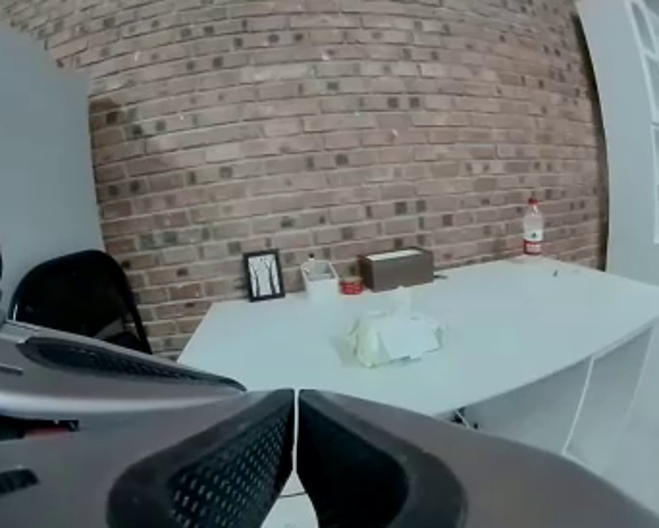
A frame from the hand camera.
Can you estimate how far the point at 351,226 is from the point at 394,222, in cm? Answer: Roughly 14.5 cm
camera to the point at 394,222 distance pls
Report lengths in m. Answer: Roughly 0.945 m
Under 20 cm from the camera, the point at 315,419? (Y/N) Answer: Y
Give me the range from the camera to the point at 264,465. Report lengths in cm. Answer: Roughly 8.3 cm
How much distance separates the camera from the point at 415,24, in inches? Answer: Roughly 32.4 in
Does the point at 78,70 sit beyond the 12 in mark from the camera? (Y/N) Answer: Y
